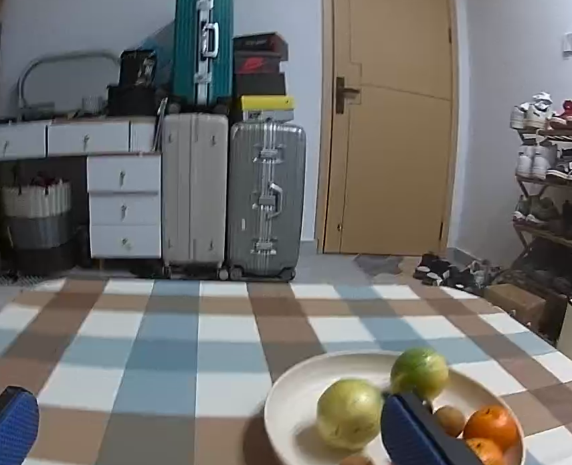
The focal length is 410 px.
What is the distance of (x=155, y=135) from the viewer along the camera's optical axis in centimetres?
181.8

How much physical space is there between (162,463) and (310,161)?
7.611 feet

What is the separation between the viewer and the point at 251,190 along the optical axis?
6.181 feet

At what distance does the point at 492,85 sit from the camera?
229.6cm

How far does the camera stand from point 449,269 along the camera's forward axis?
213.6 cm

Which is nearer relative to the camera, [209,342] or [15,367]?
[15,367]

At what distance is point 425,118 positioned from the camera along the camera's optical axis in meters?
2.562

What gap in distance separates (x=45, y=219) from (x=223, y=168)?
0.889 metres

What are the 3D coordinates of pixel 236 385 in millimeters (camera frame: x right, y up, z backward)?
(-40, -131, -337)

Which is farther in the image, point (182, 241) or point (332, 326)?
point (182, 241)

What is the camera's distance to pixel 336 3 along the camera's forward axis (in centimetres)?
228.1

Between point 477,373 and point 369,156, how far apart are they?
2264mm

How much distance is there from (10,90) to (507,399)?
8.748 feet

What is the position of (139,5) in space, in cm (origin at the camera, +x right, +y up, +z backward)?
(-78.4, 135.6, -204.6)

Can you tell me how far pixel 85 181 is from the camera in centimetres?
190.4

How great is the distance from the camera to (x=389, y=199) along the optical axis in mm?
2628

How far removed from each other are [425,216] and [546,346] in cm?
234.9

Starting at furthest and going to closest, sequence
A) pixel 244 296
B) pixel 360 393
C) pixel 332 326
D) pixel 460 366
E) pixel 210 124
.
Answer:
1. pixel 210 124
2. pixel 244 296
3. pixel 332 326
4. pixel 460 366
5. pixel 360 393

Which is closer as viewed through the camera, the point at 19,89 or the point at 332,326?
the point at 332,326

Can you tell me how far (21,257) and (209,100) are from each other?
3.964 ft

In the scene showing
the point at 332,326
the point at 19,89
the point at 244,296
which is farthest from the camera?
the point at 19,89

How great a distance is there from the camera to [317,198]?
252.8 cm

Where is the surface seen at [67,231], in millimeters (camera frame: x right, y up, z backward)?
(-1079, 20, -1847)
